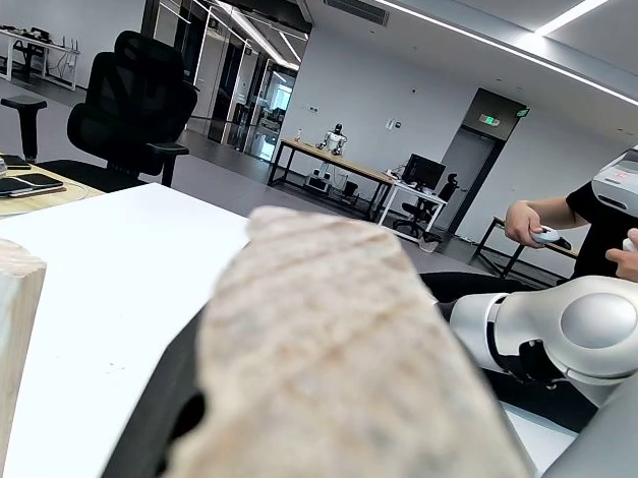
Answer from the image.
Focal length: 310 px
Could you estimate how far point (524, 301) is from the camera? 29.3 centimeters
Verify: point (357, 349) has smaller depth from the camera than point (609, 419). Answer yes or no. yes
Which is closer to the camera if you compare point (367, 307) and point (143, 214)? point (367, 307)
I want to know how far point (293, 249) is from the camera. 8.8 centimeters
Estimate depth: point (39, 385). 32.1 centimeters
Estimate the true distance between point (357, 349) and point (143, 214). 85.6 centimeters
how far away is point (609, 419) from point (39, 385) 51.5 centimeters
